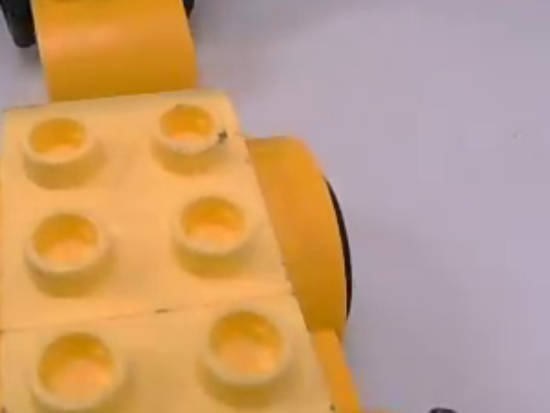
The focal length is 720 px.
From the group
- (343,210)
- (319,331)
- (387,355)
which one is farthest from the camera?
(343,210)

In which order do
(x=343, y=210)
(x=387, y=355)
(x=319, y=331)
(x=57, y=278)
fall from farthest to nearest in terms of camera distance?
(x=343, y=210) → (x=387, y=355) → (x=319, y=331) → (x=57, y=278)

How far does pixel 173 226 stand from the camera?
0.266ft

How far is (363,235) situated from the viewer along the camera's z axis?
0.452ft

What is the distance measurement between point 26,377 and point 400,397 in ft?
0.21

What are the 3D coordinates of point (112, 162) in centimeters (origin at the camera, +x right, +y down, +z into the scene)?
(-2.1, -0.6, 9.0)

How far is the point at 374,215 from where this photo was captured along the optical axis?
0.14 metres

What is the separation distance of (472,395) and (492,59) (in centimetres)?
9.2

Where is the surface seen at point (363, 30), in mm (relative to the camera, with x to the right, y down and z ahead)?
(22, -44, 184)

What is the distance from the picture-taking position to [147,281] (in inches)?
3.10

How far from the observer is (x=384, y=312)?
0.13 m

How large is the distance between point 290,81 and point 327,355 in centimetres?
8.9

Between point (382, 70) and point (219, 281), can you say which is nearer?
point (219, 281)

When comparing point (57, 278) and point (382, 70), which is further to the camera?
point (382, 70)

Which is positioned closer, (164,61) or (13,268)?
(13,268)

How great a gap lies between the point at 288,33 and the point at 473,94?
0.05 metres

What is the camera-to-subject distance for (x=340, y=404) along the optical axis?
8.8 cm

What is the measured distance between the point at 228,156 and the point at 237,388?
0.03 meters

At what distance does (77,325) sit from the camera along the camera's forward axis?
71 mm

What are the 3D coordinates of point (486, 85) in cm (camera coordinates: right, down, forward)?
(4.8, -2.8, 17.2)

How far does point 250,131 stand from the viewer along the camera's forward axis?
15.5 centimetres

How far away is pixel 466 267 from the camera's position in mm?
135
